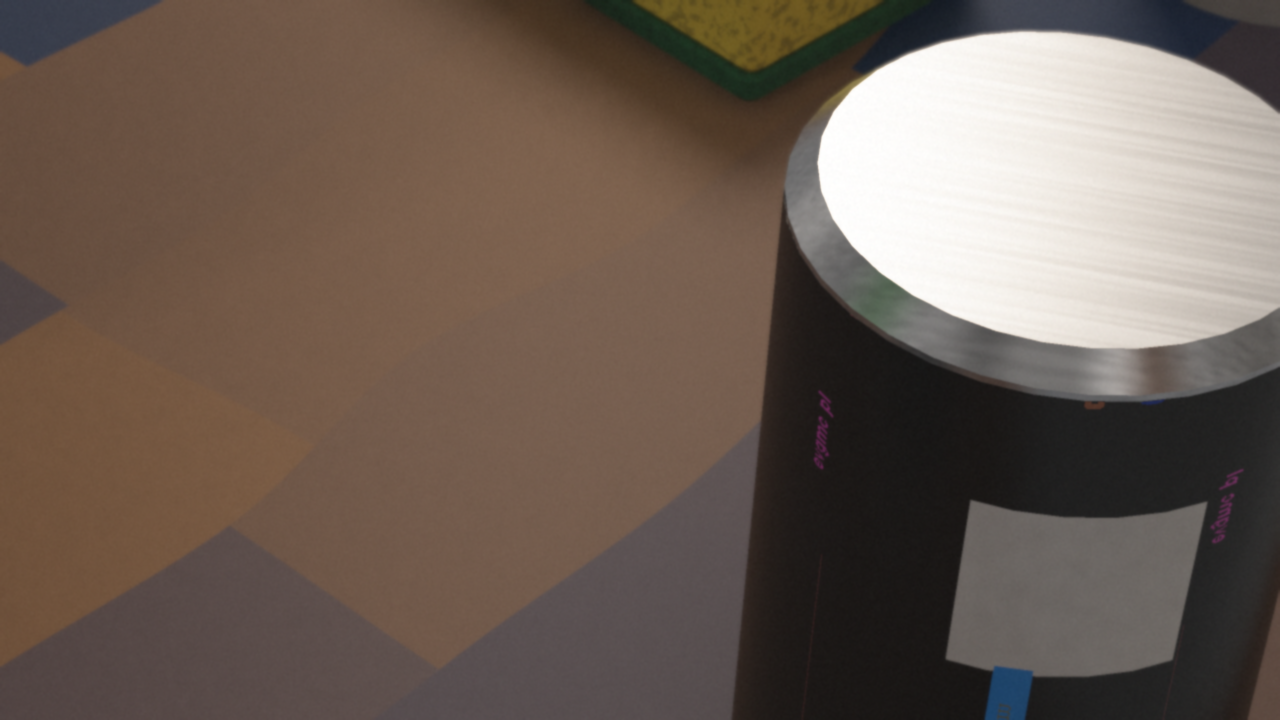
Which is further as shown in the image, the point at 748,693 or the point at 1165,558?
the point at 748,693

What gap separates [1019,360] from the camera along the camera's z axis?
1.300 feet

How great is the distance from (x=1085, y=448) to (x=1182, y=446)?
12mm

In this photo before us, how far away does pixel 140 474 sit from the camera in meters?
0.53

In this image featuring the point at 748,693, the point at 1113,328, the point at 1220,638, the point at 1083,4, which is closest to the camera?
the point at 1113,328

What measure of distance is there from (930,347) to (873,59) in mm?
237

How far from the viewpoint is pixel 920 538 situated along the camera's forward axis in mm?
417

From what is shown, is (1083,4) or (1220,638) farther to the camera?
(1083,4)

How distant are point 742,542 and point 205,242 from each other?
0.12m

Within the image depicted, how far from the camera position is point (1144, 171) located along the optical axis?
16.64 inches

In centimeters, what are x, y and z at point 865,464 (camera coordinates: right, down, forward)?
(2.9, 1.3, 41.7)

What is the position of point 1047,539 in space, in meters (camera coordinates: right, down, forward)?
(0.051, 0.022, 0.411)

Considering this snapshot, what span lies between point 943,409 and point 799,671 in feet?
0.20

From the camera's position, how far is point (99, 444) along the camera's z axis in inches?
21.10

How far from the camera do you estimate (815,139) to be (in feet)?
1.40

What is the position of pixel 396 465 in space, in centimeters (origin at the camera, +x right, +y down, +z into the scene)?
(-4.0, 1.7, 53.6)

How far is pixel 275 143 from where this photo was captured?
0.60 metres

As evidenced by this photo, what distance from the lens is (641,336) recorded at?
56.3cm

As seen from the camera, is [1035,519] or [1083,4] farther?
[1083,4]

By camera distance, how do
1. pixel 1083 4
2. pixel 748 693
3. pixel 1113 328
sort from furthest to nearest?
1. pixel 1083 4
2. pixel 748 693
3. pixel 1113 328

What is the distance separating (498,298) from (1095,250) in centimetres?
17.9

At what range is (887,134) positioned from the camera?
426 mm

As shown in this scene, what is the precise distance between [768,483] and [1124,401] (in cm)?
6.4
